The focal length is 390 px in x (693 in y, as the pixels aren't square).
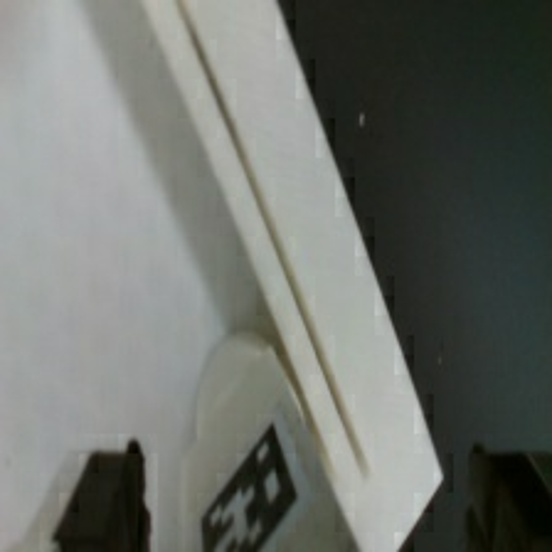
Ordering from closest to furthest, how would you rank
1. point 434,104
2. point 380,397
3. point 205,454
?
point 205,454, point 380,397, point 434,104

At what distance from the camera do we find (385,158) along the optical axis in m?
0.15

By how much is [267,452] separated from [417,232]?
0.09 m

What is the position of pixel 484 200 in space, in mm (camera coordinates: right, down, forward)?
(83, -16, 158)

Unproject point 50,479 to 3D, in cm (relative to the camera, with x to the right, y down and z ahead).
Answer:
(-7.6, 3.8, 12.9)

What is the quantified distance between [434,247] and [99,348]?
125 millimetres

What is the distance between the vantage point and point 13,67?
0.12m

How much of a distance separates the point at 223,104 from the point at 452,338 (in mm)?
110

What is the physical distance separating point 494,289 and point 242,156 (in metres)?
0.12

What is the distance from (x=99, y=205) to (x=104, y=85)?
2.1 centimetres

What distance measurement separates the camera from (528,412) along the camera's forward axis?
17.2cm

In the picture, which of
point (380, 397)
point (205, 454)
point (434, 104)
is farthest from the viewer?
point (434, 104)

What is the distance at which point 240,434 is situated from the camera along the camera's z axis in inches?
3.72

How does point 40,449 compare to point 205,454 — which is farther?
point 40,449

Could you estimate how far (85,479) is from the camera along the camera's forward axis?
0.239 feet

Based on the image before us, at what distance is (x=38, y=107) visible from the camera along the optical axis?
119mm

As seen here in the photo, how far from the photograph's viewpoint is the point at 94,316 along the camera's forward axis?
127mm

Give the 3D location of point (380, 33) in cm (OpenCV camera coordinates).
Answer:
(3.7, -4.9, 14.3)

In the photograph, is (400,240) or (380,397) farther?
(400,240)

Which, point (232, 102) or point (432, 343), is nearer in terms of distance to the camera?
point (232, 102)

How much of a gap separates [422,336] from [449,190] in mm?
34

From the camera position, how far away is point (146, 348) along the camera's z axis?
13.2 centimetres

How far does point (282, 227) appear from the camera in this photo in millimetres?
111
